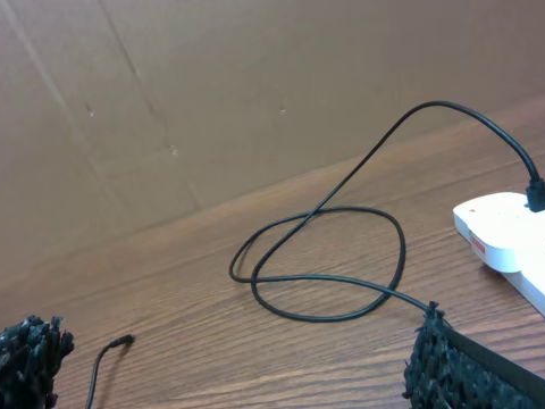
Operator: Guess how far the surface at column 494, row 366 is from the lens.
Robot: Around 7.2cm.
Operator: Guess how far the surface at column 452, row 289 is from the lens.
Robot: Around 32.4cm.
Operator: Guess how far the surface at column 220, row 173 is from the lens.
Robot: Around 63.2cm.
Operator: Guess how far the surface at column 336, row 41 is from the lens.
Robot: Around 55.1cm.
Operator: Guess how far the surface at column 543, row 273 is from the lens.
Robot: Around 27.8cm.
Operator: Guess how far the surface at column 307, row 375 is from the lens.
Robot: Around 29.6cm.
